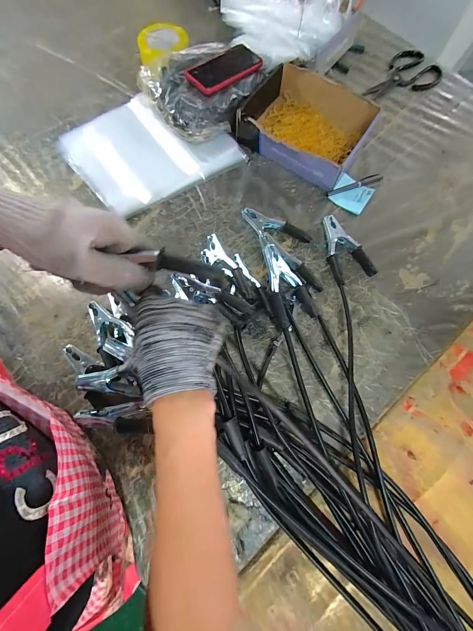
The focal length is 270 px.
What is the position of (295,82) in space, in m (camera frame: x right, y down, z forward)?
(0.132, -0.525, 0.609)

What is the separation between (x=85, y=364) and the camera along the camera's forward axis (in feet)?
1.497

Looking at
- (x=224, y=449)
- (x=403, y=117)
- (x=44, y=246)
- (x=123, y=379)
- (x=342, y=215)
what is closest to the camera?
(x=44, y=246)

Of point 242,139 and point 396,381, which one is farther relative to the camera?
point 242,139

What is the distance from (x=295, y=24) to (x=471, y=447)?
3.086ft

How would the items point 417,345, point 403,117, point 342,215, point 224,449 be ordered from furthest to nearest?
1. point 403,117
2. point 342,215
3. point 417,345
4. point 224,449

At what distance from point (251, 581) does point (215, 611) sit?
278mm

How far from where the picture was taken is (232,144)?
60.4 centimetres

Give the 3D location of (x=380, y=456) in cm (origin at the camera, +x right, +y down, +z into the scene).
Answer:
(23.9, 23.3, 44.9)

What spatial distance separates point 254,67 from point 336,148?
249mm

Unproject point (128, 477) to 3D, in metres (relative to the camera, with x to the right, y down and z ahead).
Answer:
(-0.170, 0.256, 0.427)

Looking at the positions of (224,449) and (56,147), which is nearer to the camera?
(224,449)

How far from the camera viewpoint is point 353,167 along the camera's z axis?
1.940ft

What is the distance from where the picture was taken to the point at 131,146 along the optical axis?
616 mm

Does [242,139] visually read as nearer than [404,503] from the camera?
No

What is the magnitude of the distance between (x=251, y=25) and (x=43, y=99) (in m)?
0.532

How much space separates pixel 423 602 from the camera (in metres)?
0.367

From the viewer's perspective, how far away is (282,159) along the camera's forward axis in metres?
0.567

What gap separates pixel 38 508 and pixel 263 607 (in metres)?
0.406

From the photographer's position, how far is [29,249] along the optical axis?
0.669ft

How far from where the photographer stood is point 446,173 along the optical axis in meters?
0.597

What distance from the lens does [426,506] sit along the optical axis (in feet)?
1.418

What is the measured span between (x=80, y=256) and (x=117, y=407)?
0.303m
